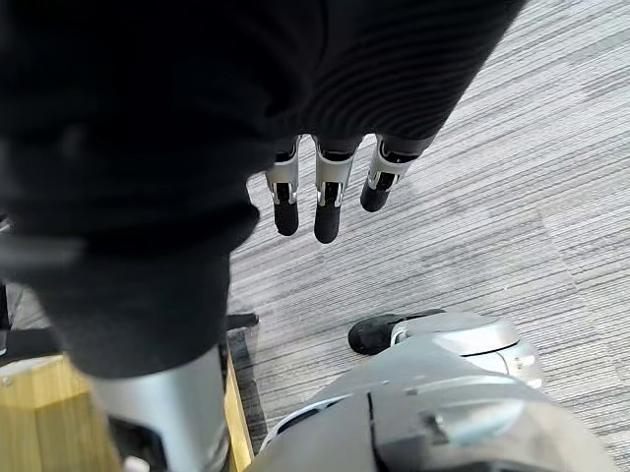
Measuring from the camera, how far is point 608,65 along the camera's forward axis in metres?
0.465

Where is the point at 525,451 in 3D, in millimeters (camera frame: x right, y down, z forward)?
(53, 50, 71)

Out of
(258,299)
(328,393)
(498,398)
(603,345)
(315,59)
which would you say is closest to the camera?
(315,59)

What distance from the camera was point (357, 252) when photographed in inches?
22.32

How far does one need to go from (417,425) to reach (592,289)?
1.765ft

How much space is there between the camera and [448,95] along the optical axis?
0.078 meters

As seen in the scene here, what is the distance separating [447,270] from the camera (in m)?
0.511

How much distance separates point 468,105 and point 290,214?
0.521 m

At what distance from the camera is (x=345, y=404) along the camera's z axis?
0.113 meters

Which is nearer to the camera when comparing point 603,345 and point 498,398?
point 498,398

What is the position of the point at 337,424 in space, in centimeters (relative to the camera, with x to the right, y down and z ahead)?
(1.0, 5.9, 9.8)

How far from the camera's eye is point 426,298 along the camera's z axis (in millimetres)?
517

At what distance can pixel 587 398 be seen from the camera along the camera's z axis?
0.428 meters

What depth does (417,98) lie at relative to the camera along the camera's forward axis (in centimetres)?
7.6

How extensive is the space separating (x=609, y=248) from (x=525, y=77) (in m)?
0.312

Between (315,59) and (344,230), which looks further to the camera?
(344,230)

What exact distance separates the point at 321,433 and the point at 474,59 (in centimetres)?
11.0

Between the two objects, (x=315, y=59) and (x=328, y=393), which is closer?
(x=315, y=59)

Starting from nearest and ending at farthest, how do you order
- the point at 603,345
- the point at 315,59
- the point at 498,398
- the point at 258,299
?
the point at 315,59 < the point at 498,398 < the point at 603,345 < the point at 258,299

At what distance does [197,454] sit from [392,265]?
51.2 centimetres

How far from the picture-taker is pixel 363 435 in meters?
0.087

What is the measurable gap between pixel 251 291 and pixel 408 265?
1.059 feet

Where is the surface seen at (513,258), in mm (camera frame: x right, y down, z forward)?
(337, 18, 481)
